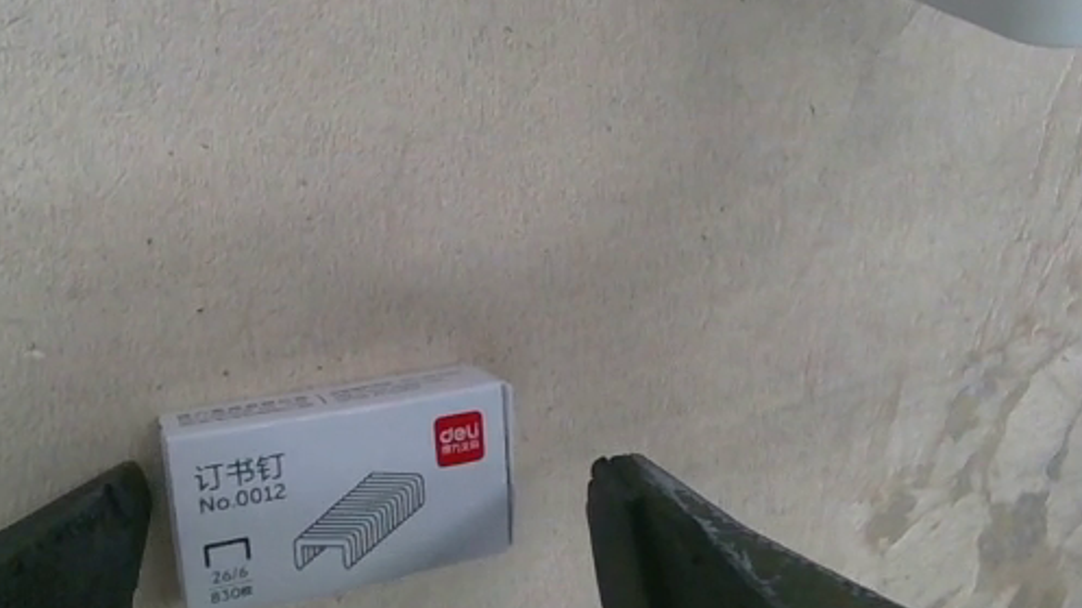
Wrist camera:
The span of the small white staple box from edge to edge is 3.2 centimetres.
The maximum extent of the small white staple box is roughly 5.5 centimetres.
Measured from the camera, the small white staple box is 14.6 centimetres away.
